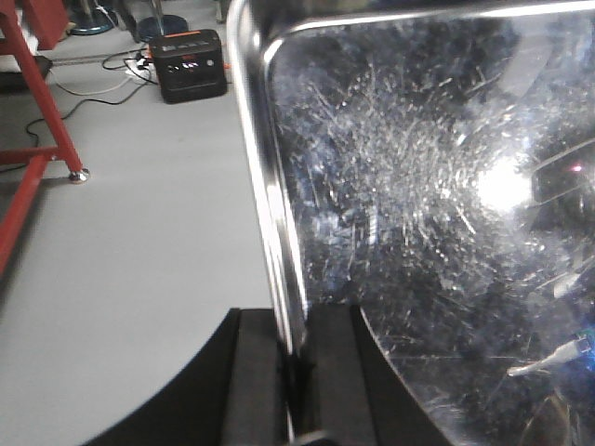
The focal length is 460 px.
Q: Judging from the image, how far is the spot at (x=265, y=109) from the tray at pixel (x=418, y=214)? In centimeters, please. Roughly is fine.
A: 7 centimeters
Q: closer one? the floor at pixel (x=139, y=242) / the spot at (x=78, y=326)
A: the spot at (x=78, y=326)
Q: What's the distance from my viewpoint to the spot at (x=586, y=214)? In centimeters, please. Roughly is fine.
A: 19 centimeters
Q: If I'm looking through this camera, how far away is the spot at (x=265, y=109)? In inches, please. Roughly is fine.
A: 7 inches
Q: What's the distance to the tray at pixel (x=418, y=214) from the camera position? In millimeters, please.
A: 165 millimeters
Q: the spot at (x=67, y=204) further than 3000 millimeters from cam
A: no
